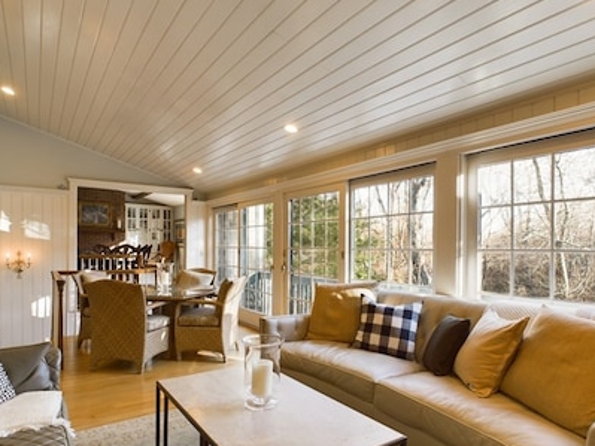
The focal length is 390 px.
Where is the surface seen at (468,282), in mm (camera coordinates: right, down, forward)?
(1268, 442, 2925)

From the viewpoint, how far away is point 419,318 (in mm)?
2705

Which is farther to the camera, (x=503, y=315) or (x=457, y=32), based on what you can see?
(x=503, y=315)

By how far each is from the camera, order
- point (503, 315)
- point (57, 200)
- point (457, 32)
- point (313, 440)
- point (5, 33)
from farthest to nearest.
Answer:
point (57, 200), point (5, 33), point (503, 315), point (457, 32), point (313, 440)

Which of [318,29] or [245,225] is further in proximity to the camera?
[245,225]

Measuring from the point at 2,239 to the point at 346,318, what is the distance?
4617mm

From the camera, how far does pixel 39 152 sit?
525 cm

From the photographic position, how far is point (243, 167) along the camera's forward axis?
4.86 metres

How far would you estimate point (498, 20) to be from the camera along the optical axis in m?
1.82

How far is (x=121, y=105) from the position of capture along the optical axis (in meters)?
3.63

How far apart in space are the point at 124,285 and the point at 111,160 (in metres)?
2.87

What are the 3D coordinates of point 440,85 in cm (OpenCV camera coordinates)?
(89, -86, 246)

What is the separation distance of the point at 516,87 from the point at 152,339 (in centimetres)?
358

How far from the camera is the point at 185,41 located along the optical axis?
7.65ft

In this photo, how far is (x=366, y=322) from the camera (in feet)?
9.28

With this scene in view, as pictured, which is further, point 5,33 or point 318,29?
point 5,33

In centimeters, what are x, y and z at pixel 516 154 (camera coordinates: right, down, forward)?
(148, -46, 267)

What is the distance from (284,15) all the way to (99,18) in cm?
118

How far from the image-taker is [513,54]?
6.77 feet

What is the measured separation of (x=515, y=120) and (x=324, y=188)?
2.01 m

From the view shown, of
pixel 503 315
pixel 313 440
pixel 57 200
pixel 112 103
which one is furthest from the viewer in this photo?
pixel 57 200

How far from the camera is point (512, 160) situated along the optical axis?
2706 millimetres

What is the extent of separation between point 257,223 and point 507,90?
11.9 ft
